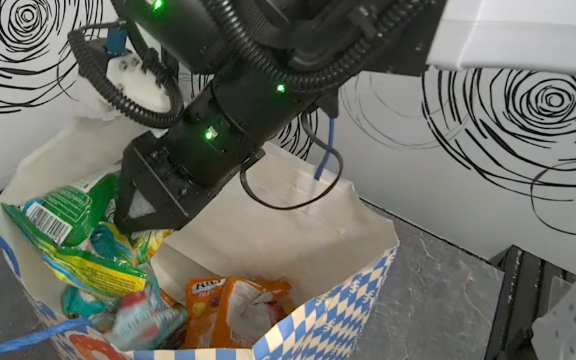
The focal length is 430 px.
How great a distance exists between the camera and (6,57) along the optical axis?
59.5 cm

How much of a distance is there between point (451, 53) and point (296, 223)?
217 mm

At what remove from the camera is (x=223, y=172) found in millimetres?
298

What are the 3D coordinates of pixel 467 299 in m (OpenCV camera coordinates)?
(0.250, 0.160, 0.679)

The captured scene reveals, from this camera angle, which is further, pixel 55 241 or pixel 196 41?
pixel 55 241

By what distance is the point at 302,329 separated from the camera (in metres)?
0.271

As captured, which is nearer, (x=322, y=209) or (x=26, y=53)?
(x=322, y=209)

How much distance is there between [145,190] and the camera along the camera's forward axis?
0.940 feet

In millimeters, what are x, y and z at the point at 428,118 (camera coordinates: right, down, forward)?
(217, -93, 739)

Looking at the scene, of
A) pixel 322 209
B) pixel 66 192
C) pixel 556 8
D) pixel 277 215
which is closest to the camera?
pixel 556 8

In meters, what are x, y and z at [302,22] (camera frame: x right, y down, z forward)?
(0.005, -0.079, 0.231)

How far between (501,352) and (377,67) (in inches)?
19.83

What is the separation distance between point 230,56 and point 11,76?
1.820 feet

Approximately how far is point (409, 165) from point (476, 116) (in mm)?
132

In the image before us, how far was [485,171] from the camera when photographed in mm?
738

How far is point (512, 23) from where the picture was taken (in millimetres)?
234

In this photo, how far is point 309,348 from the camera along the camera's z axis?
301 millimetres

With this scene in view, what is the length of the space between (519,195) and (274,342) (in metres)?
0.605

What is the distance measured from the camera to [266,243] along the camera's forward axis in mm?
451

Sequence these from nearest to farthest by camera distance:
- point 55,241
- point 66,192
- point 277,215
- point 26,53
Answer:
point 55,241
point 66,192
point 277,215
point 26,53

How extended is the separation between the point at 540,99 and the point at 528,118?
30mm

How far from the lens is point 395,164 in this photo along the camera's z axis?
80.2 centimetres

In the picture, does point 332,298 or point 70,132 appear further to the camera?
point 70,132
